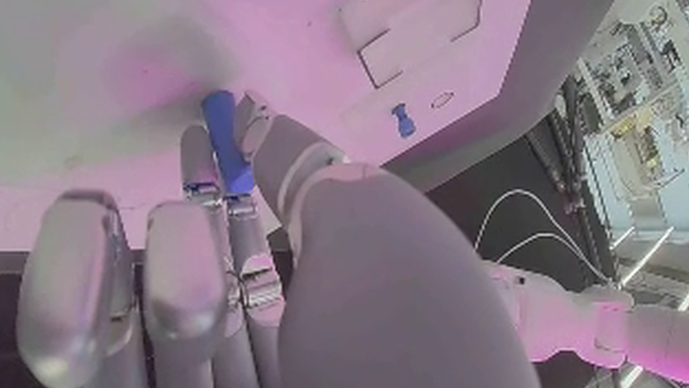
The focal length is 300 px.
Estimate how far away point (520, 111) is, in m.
0.426
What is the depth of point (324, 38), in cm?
14.0
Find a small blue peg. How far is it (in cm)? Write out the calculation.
Pixel: (225, 142)
Edge pixels: (215, 94), (240, 194)
Size in pixels = √((240 − 215)² + (194 − 94)²) = 103 px
Actual size ≈ 4.3 cm
Distance from the camera = focal length × actual size / size in pixels = 300 × 4.3 / 103 = 12.5 cm
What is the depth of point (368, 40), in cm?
12.8
